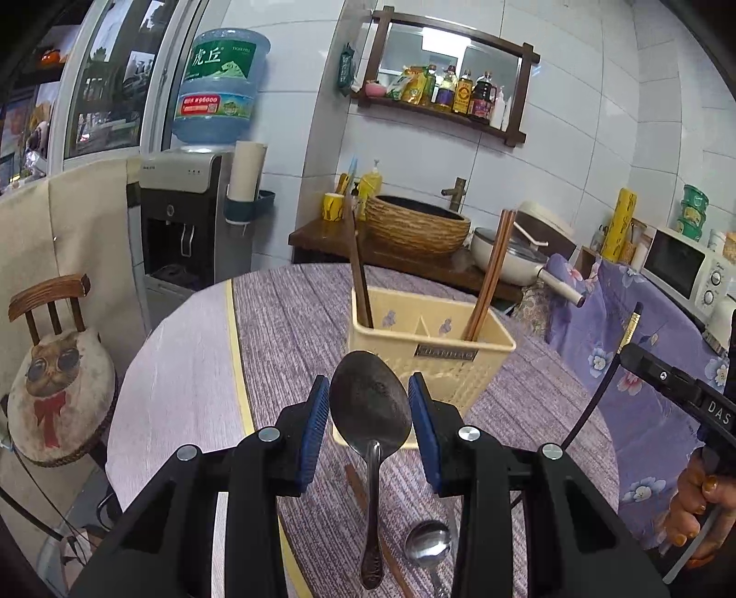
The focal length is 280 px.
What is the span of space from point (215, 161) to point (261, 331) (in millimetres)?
503

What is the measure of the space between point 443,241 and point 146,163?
3.203ft

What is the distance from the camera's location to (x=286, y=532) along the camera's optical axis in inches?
6.96

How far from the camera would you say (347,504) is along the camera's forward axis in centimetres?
21.5

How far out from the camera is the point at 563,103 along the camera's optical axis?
81.8 centimetres

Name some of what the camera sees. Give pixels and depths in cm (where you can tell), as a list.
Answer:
- cat cushion [60, 382]
- microwave [686, 267]
- cream utensil basket [433, 354]: 21.3 cm
- small shiny spoon [428, 545]: 17.0 cm
- woven basin [414, 226]: 82.6 cm
- white pot [511, 258]

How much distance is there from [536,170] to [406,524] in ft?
4.537

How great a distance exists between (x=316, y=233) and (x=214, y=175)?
1.334 feet

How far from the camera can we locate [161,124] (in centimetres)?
60.5

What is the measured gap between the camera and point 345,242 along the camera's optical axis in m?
0.880

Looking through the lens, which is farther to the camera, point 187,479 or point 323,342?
point 323,342

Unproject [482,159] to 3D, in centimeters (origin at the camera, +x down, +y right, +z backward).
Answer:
(-66.1, 50.3, -105.0)

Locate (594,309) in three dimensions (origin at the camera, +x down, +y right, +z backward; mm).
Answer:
(1, 837, -805)

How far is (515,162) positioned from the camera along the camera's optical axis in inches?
40.36

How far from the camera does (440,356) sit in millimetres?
214

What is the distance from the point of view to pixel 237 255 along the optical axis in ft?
2.845

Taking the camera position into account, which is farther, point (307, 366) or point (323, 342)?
point (323, 342)

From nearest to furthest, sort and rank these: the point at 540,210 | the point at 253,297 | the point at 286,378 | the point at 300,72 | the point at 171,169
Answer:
the point at 286,378
the point at 253,297
the point at 171,169
the point at 300,72
the point at 540,210
